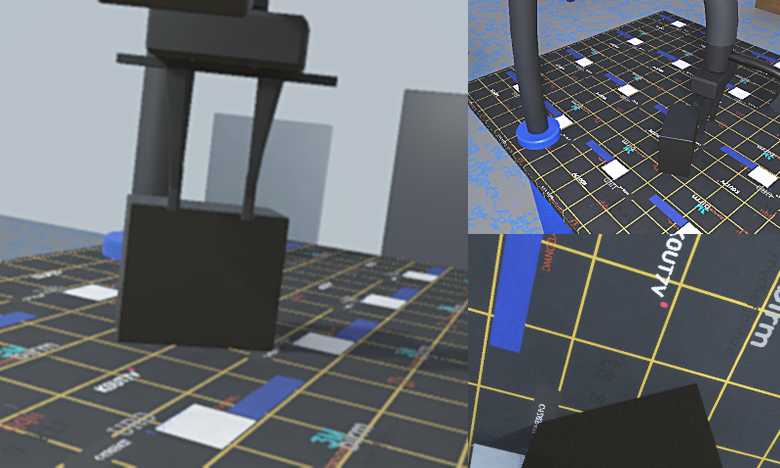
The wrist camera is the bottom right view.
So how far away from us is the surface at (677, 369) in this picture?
21.0 cm, roughly.
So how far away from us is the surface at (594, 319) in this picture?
19.9 cm, roughly.
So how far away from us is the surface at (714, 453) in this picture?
15.9 cm, roughly.
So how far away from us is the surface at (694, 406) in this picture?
19.4 cm, roughly.
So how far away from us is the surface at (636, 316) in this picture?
19.7 cm, roughly.
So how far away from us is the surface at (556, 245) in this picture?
18.3 cm, roughly.
